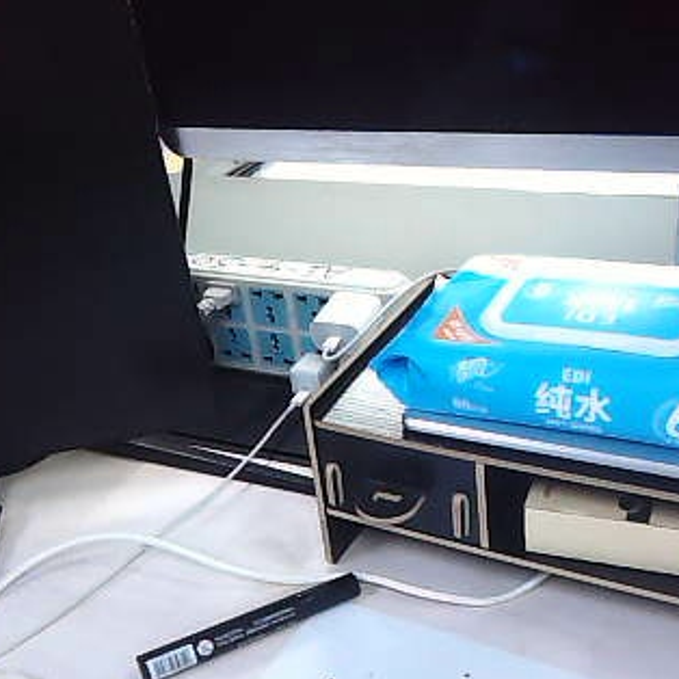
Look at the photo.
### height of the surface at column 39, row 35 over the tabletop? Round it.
32 cm

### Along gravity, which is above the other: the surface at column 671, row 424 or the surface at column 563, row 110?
The surface at column 563, row 110

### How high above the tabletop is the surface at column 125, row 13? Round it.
32 cm

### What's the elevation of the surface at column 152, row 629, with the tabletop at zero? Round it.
0 cm

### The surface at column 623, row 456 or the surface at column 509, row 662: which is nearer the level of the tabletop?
The surface at column 509, row 662

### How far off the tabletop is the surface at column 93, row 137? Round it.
26 cm

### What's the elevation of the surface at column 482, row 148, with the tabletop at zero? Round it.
25 cm

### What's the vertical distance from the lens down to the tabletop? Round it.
41 cm

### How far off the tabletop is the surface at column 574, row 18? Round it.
31 cm

